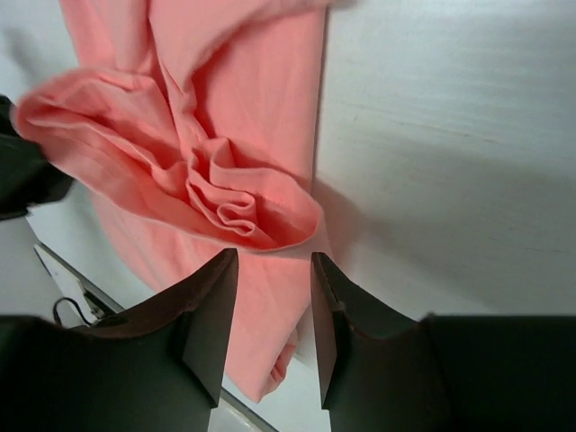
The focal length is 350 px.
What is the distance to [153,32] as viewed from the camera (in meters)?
0.174

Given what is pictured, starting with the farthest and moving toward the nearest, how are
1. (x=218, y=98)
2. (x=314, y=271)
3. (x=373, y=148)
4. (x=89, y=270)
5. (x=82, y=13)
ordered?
(x=89, y=270)
(x=82, y=13)
(x=218, y=98)
(x=373, y=148)
(x=314, y=271)

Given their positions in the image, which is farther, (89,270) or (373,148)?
(89,270)

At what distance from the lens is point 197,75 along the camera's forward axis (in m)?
0.180

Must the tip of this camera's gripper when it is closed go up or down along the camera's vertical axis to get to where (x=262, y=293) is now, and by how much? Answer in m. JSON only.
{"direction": "down", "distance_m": 0.029}

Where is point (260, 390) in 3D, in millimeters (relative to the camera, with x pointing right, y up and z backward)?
(-20, -120, -249)

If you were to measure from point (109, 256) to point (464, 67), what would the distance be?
49.2 centimetres

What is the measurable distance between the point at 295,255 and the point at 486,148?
3.80 inches

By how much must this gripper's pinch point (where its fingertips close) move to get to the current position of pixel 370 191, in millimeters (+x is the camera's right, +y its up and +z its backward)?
(44, 31, -14)

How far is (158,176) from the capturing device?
0.219m

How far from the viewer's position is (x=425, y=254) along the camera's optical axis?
16.1 cm

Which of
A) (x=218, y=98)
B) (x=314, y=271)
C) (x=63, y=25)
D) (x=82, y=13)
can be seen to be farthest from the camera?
(x=63, y=25)

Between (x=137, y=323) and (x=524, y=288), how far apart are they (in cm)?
14.3

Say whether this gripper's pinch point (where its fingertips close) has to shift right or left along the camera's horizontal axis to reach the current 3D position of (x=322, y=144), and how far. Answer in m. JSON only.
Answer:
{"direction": "right", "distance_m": 0.023}

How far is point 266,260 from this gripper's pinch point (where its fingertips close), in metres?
0.061

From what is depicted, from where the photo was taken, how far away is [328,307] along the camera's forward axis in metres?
0.089

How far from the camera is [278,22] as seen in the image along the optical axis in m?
0.141

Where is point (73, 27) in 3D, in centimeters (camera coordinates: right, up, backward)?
(-13.7, 12.4, -22.2)

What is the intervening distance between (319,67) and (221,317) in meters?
0.106

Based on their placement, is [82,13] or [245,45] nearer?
[245,45]

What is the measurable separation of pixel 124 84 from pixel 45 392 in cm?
20.5

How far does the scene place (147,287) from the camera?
444 millimetres

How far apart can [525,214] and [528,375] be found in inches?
4.56

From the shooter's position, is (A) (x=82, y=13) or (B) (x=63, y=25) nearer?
(A) (x=82, y=13)

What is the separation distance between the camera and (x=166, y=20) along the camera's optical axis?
0.162 m

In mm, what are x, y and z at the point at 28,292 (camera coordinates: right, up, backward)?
(-596, -164, -799)

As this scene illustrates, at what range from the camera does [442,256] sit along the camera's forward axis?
0.157 meters
